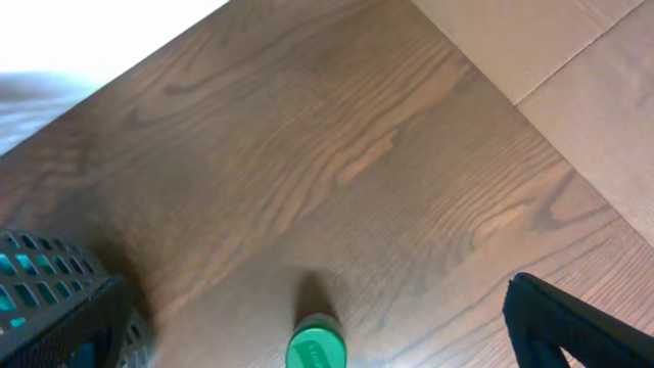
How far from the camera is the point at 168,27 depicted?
0.504 metres

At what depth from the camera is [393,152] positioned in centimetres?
47.6

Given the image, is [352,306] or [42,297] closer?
[42,297]

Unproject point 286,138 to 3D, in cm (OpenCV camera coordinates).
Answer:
(-5.5, -6.4, 48.6)

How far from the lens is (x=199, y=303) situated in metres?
0.445

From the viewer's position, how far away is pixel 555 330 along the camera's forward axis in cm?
7.6

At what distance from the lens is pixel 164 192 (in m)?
0.477

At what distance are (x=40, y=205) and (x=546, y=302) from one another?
0.616 m

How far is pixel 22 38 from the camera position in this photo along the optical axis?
39.2 centimetres

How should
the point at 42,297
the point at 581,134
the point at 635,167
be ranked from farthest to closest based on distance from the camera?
1. the point at 581,134
2. the point at 635,167
3. the point at 42,297

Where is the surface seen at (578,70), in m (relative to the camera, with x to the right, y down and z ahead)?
(0.285, -0.126, 0.367)

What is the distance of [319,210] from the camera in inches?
18.27

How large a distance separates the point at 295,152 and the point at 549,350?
0.419 m

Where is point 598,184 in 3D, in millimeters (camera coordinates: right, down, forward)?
(373, 3, 446)

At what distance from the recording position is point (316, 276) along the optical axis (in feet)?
1.466

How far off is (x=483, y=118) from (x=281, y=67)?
311mm

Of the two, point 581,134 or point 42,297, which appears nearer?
point 42,297

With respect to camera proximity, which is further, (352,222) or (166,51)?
(166,51)

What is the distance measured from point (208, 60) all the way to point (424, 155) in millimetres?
359

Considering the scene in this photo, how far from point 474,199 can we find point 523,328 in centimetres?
40.2

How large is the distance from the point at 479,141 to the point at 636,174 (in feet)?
0.579

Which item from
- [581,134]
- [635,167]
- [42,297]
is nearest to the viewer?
[42,297]

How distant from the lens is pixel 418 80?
0.497 metres
